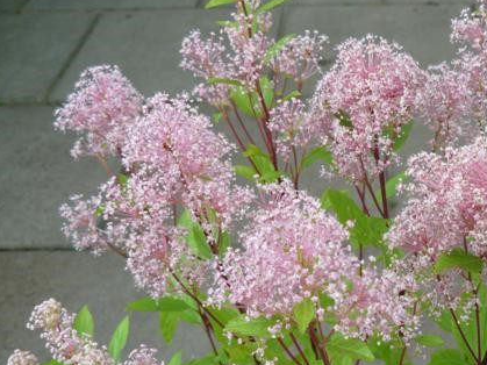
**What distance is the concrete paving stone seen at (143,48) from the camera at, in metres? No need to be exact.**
2.2m

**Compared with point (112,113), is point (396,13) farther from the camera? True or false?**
true

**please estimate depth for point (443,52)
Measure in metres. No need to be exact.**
2.2m

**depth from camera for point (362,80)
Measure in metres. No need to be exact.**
1.0m

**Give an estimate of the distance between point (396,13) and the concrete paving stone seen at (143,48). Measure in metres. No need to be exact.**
0.6m

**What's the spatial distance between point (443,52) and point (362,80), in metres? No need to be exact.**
1.2m

